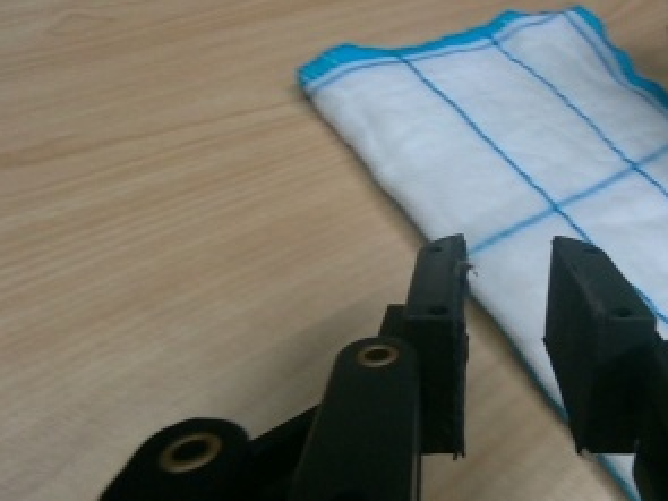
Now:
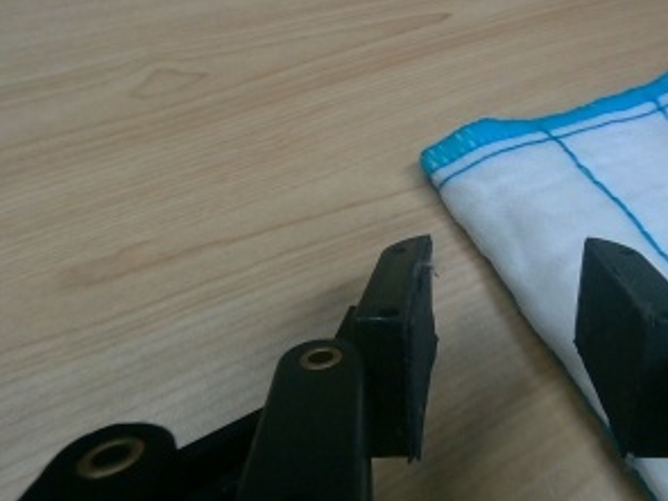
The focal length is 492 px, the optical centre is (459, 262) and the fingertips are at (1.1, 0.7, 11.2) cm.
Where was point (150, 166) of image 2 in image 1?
[69, 84]
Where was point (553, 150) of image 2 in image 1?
[402, 68]
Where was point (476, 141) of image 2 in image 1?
[339, 60]
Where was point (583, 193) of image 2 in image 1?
[425, 98]
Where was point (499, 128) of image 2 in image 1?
[358, 51]
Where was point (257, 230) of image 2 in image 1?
[163, 129]
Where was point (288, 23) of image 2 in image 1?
out of view
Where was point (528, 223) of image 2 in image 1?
[383, 119]
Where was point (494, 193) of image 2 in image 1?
[354, 97]
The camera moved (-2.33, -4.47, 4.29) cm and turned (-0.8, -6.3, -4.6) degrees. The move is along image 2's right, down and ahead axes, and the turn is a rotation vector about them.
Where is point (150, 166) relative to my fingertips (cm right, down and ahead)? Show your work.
Match in image 1: (69, 84)
Lens distortion: small
With the camera's turn undone = (69, 84) rotated by (0.8, 6.3, 4.6) degrees = (163, 63)
Parallax in y = 63 - 166 = -103 px
Pixels from centre = 63 - 262 = -199 px
Depth = (focal length * move down - pixels from centre * move ahead) / parallax = (492 * (-4.47) - (-199) * 4.29) / (-103) = (-2199.24 - (-853.71)) / (-103) = -1345.53 / (-103) = 13.1 cm
Right of the camera = (x - centre x) * depth / focal length = (150 - 459) * 13.1 / 492 = -8.2 cm
Down from the camera = (y - centre y) * depth / focal length = (166 - 262) * 13.1 / 492 = -2.6 cm
Offset = (right, down, depth) - fingertips = (-8.2, -2.6, 13.1) - (1.1, 0.7, 11.2) = (-9.3, -3.3, 1.9) cm
Would the fingertips close on that exact spot? no
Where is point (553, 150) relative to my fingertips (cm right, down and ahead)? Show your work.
Match in image 1: (402, 68)
Lens distortion: small
With the camera's turn undone = (402, 68) rotated by (0.8, 6.3, 4.6) degrees = (472, 59)
Parallax in y = 59 - 150 = -91 px
Pixels from centre = 59 - 262 = -203 px
Depth = (focal length * move down - pixels from centre * move ahead) / parallax = (492 * (-4.47) - (-203) * 4.29) / (-91) = (-2199.24 - (-870.87)) / (-91) = -1328.37 / (-91) = 14.6 cm
Right of the camera = (x - centre x) * depth / focal length = (553 - 459) * 14.6 / 492 = 2.8 cm
Down from the camera = (y - centre y) * depth / focal length = (150 - 262) * 14.6 / 492 = -3.3 cm
Offset = (right, down, depth) - fingertips = (2.8, -3.3, 14.6) - (1.1, 0.7, 11.2) = (1.7, -4.0, 3.4) cm
Would the fingertips close on that exact spot? no
